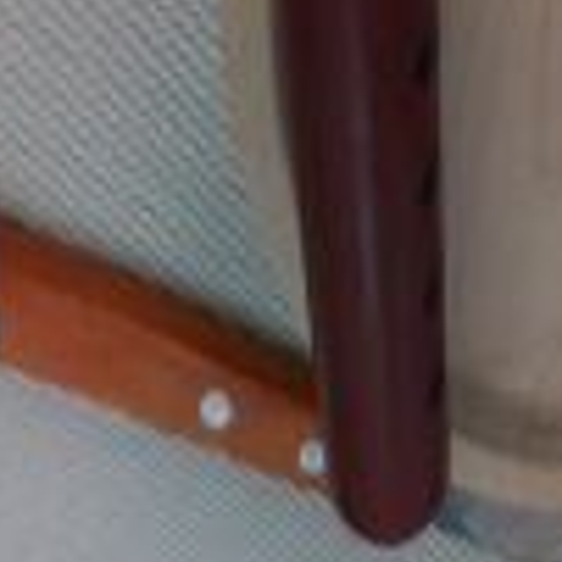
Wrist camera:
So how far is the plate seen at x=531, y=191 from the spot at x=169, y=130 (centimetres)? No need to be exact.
7
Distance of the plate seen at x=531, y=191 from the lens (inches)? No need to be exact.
5
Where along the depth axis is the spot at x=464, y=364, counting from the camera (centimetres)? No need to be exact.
13
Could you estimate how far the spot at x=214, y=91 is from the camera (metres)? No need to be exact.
0.13
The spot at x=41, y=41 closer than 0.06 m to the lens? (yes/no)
No.
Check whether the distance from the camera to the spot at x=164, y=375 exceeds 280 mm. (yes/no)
No.
